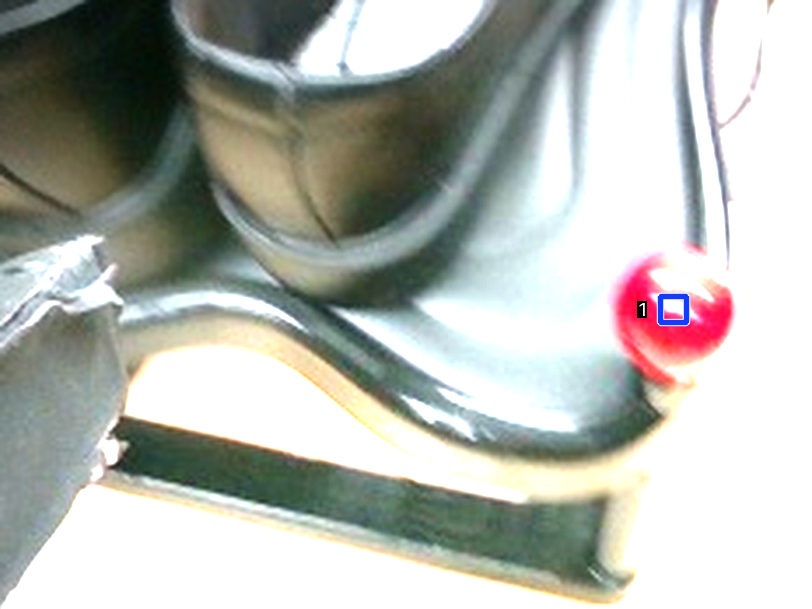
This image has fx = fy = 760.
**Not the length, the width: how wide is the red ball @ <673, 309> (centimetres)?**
My estimate is 3.0 cm.

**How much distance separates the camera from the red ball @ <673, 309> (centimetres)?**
18.5 cm from the camera.

